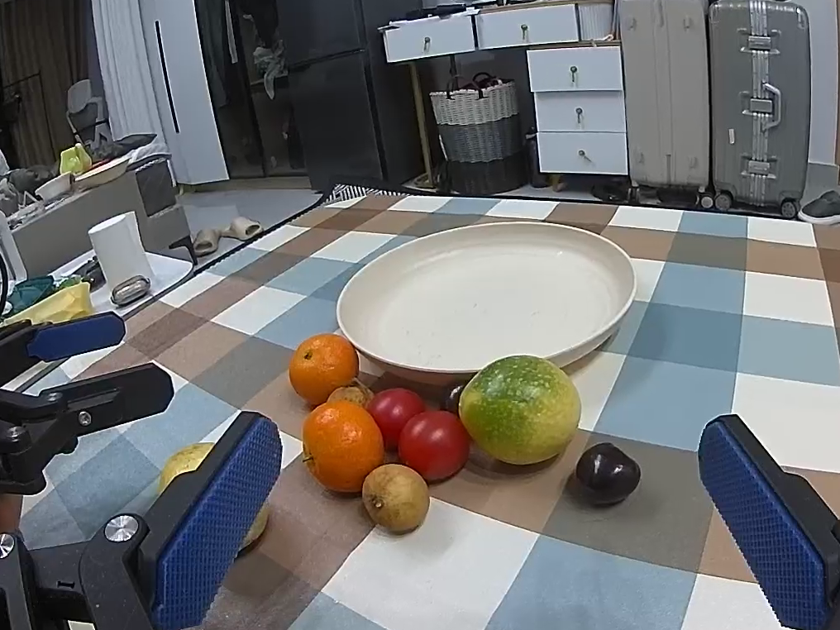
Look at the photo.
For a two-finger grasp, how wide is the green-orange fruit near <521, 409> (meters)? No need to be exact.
0.05 m
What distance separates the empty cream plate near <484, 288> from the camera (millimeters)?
372 mm
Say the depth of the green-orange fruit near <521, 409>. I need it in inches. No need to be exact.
8 in
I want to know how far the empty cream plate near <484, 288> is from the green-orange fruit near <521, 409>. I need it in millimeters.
181 mm
